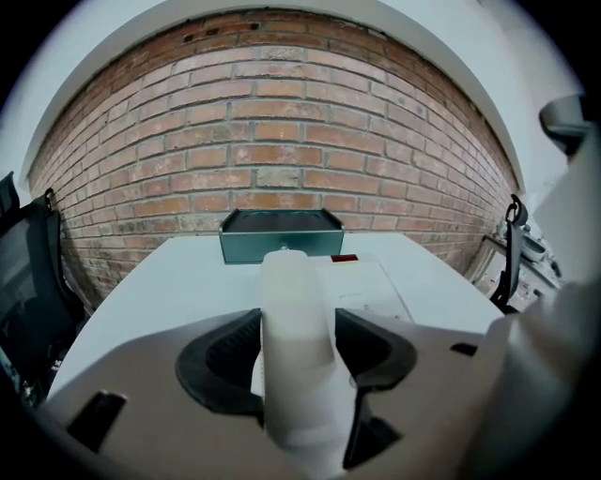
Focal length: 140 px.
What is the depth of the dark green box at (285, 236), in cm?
27.0
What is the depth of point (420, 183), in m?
0.401
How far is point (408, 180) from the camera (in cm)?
39.1
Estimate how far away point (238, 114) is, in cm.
26.0
